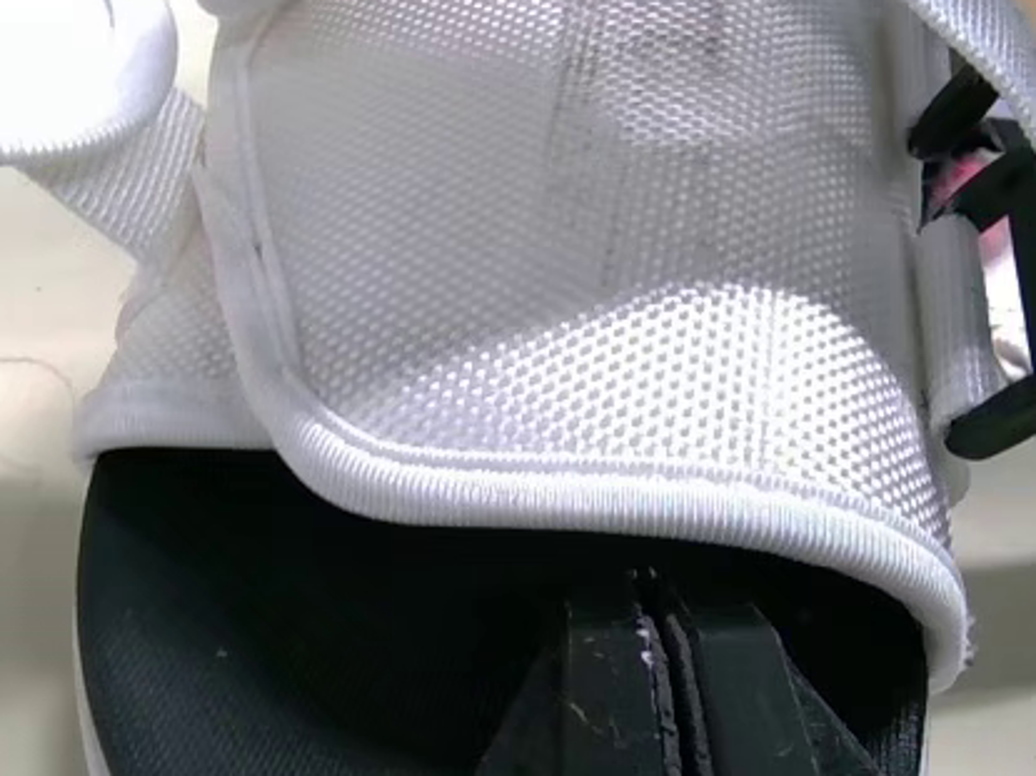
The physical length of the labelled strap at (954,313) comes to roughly 2cm.
